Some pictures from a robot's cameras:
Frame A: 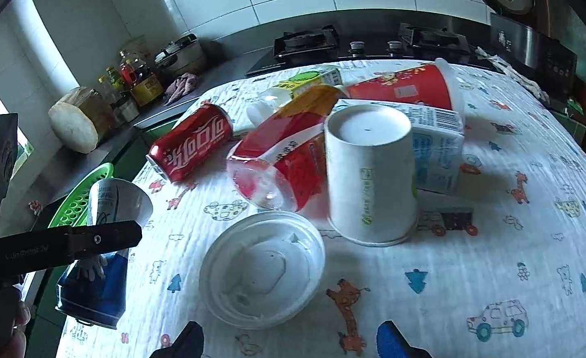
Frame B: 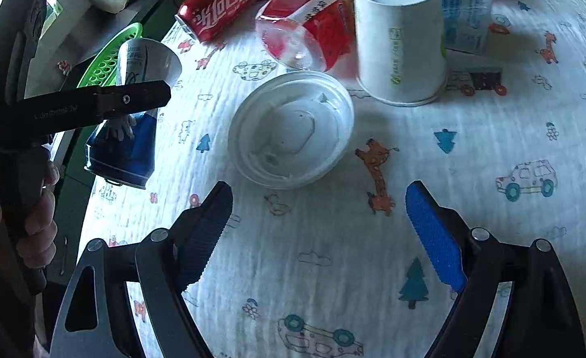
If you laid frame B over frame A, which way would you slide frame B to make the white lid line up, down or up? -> Down.
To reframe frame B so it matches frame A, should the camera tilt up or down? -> Up.
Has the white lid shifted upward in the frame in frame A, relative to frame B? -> No.
